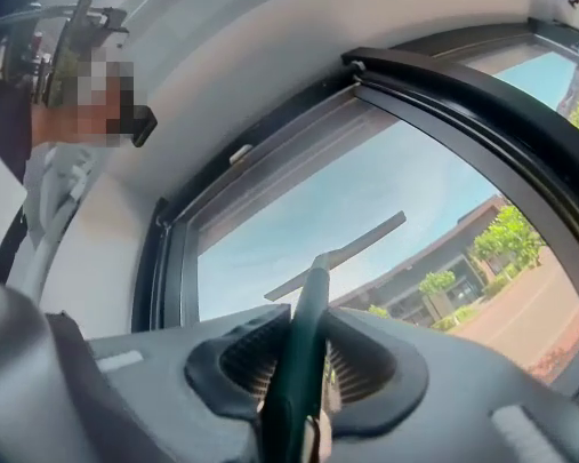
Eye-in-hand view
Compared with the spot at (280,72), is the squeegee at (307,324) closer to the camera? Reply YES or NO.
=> YES
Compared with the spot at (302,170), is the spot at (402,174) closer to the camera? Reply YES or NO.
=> YES
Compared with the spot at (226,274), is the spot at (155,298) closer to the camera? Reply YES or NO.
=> YES
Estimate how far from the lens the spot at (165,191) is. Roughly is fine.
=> roughly 60cm
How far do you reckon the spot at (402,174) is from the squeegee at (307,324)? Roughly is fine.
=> roughly 36cm
